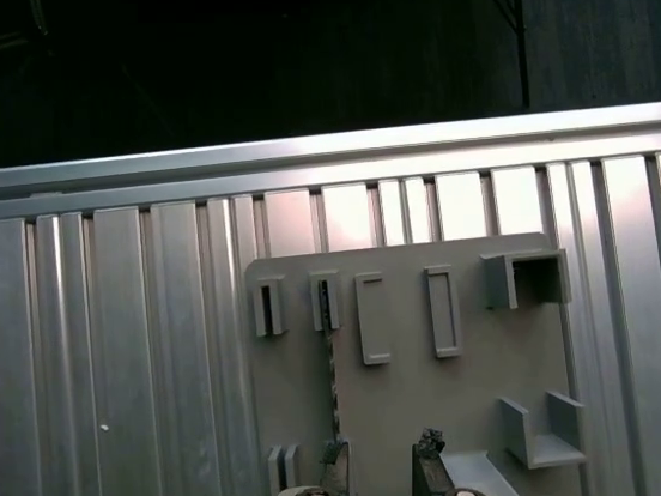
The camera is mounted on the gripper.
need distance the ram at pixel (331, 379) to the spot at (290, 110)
roughly 38.2 inches
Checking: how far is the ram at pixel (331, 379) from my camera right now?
roughly 12.0 inches
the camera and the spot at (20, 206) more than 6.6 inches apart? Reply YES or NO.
YES
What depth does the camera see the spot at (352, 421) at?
roughly 12.2 inches
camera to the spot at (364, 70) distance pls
roughly 46.4 inches
